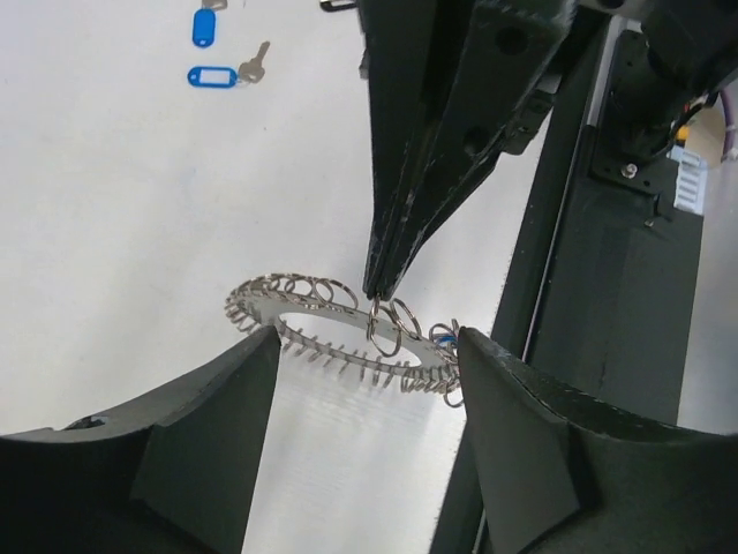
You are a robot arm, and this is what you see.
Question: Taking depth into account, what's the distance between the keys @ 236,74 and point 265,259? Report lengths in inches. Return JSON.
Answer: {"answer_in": 7.9}

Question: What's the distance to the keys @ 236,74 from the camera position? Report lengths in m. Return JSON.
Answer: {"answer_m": 0.446}

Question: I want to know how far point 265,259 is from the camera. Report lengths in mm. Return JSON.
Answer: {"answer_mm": 390}

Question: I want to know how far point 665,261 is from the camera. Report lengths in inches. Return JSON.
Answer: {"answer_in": 16.2}

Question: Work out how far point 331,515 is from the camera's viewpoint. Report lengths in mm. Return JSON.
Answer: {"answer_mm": 333}

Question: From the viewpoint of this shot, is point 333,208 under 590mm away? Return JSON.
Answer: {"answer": true}

